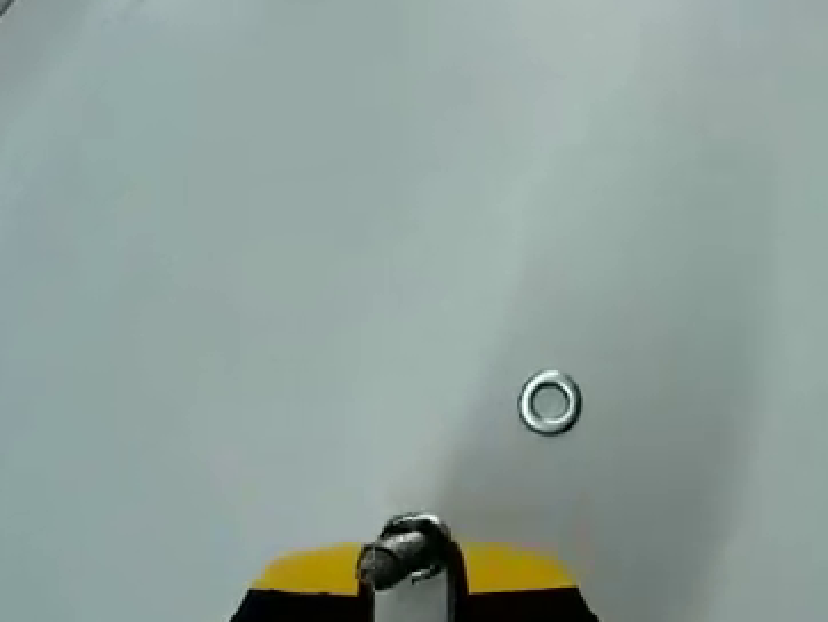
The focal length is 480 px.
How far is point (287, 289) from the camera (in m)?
0.175
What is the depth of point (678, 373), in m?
0.137
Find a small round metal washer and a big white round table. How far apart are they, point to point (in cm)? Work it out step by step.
Small round metal washer: pixel (550, 403), depth: about 14.3 cm
Big white round table: pixel (330, 186), depth: about 18.5 cm
Difference in the image plane: about 10.9 cm
Depth difference = 18.5 - 14.3 = 4.2 cm
Total distance = sqrt(difference in the image plane^2 + depth difference^2) = sqrt(10.9^2 + 4.2^2) = 11.7 cm
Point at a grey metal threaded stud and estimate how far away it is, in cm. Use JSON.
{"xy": [410, 563], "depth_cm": 12.0}
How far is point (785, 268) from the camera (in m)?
0.137
